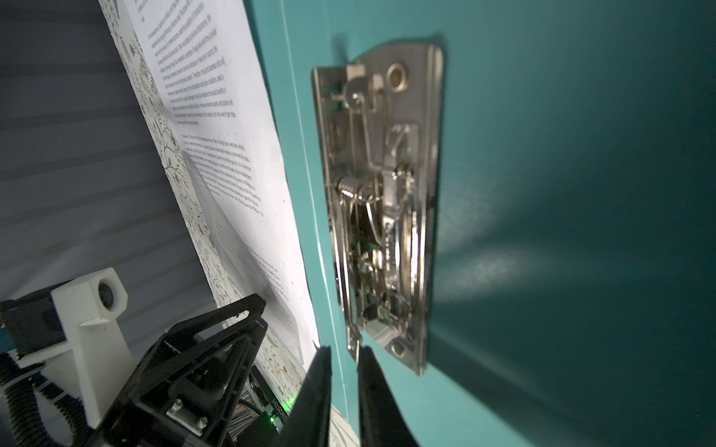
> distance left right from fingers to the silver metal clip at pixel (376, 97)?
Right by 9 mm.
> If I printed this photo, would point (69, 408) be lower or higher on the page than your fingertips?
Lower.
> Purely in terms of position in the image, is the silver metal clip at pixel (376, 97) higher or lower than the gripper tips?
Higher.
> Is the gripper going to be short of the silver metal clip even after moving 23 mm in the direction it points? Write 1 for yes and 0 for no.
0
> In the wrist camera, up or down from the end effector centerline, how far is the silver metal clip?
Up by 84 mm.
